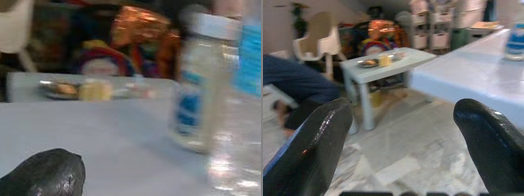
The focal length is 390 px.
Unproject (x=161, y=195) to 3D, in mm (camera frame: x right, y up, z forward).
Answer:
(25, -80, 318)

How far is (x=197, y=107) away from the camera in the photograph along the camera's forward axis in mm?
387

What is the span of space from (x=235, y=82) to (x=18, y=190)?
0.859 ft

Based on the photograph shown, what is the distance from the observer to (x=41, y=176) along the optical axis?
8.0cm

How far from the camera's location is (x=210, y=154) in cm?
39.5

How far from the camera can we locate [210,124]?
0.39 m

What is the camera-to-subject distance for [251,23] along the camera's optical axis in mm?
297

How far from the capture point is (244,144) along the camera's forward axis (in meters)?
0.32

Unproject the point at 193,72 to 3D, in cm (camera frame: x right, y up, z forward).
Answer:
(6.2, 2.5, 39.1)

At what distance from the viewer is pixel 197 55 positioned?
1.278 feet

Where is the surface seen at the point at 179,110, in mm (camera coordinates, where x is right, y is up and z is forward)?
(51, -14, 404)

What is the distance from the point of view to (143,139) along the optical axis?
42.4 centimetres

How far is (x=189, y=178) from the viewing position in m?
0.35
